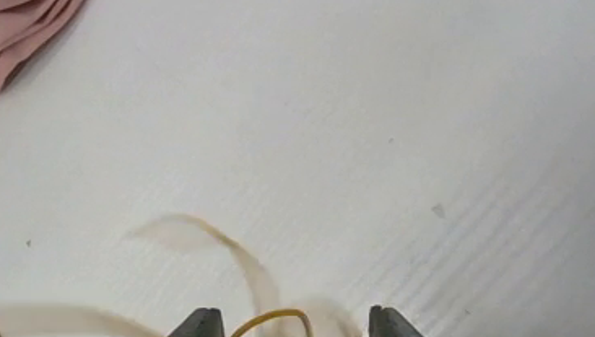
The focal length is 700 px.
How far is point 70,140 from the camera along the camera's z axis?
283 mm

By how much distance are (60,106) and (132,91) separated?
3.8 centimetres

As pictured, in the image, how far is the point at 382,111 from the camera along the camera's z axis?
0.726ft

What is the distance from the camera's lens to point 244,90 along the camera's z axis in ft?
0.818

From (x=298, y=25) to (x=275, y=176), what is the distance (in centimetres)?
5.4

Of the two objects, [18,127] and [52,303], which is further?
[18,127]

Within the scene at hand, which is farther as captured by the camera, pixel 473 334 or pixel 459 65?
pixel 459 65

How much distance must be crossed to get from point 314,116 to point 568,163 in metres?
0.081

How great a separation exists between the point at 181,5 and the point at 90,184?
7.7 centimetres

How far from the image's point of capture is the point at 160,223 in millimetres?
250

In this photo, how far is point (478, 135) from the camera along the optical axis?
0.672 ft

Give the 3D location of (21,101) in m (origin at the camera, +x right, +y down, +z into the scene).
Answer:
(-0.118, -0.028, 0.304)

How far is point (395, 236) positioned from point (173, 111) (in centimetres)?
10.1

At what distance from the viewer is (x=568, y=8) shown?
204mm

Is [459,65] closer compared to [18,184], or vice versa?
[459,65]

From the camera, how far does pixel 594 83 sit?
7.63 inches

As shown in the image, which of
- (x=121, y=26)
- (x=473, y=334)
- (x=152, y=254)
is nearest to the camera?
(x=473, y=334)

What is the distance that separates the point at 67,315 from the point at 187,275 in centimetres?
5.6

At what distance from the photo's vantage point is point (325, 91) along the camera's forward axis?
0.233 m

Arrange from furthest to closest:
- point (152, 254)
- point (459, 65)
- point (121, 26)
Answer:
point (121, 26) > point (152, 254) > point (459, 65)

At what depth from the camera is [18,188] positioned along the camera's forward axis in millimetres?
290

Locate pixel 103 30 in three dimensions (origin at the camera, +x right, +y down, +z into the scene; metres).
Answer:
(-0.079, -0.055, 0.292)

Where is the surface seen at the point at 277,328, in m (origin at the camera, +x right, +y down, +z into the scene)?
(-0.006, 0.050, 0.217)
